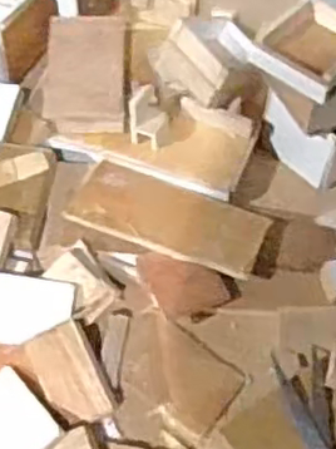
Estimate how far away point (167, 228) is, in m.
0.544
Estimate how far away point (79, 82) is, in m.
0.573
